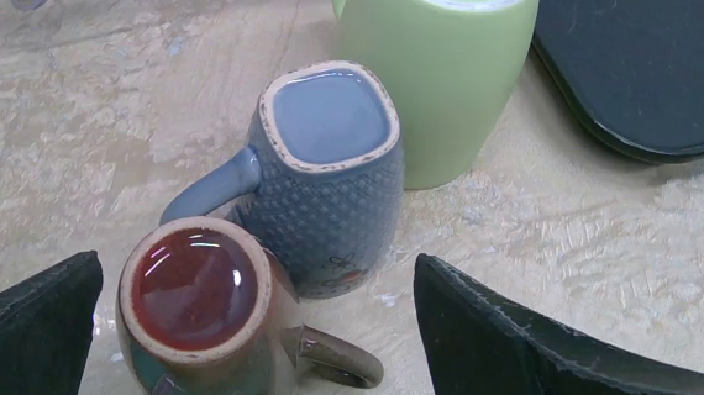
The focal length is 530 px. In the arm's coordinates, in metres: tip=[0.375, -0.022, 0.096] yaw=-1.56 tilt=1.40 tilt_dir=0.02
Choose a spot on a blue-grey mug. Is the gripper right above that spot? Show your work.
Blue-grey mug: pixel (310, 179)
Going straight down, the gripper lands at: (256, 270)
Error right in the picture ≈ 0.015 m
Error up in the picture ≈ 0.029 m
Picture right, in the arm's axes = (cos(yaw), sin(yaw)) = (cos(-1.56), sin(-1.56)) = (0.011, -1.000)
Picture up, in the arm's axes = (-sin(yaw), cos(yaw)) = (1.000, 0.011)
Move = error right × picture right + error up × picture up = 0.015 × (0.011, -1.000) + 0.029 × (1.000, 0.011) = (0.029, -0.015) m
Target = tip + move = (0.375, -0.022) + (0.029, -0.015) = (0.404, -0.037) m
Distance to move = √(0.029² + (-0.015)²) = 0.033 m
Lined up (within 0.02 m)? 0.033 ≥ 0.02, so no
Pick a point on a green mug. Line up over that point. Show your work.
Green mug: pixel (435, 5)
Going straight down, the gripper lands at: (256, 270)
Error right in the picture ≈ 0.058 m
Error up in the picture ≈ 0.085 m
Picture right, in the arm's axes = (cos(yaw), sin(yaw)) = (cos(-1.56), sin(-1.56)) = (0.011, -1.000)
Picture up, in the arm's axes = (-sin(yaw), cos(yaw)) = (1.000, 0.011)
Move = error right × picture right + error up × picture up = 0.058 × (0.011, -1.000) + 0.085 × (1.000, 0.011) = (0.086, -0.057) m
Target = tip + move = (0.375, -0.022) + (0.086, -0.057) = (0.461, -0.079) m
Distance to move = √(0.086² + (-0.057)²) = 0.103 m
Already lined up (within 0.02 m)? 0.103 ≥ 0.02, so no
